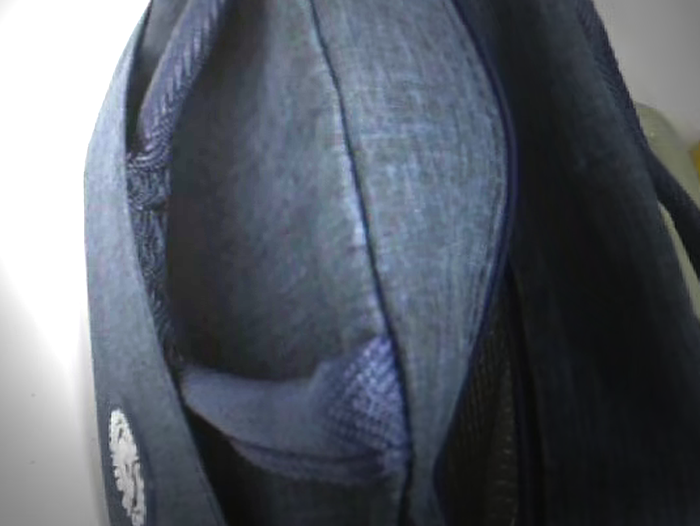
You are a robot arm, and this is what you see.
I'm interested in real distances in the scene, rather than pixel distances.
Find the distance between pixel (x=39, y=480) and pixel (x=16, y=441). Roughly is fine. 2 centimetres.
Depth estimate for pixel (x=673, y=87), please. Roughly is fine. 44 centimetres.
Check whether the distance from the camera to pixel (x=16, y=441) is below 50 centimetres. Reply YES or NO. YES.
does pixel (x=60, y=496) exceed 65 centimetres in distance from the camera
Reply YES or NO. NO.
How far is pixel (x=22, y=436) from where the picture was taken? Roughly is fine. 29 centimetres.
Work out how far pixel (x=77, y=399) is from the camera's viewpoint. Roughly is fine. 30 centimetres.
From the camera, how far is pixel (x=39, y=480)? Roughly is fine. 29 centimetres.
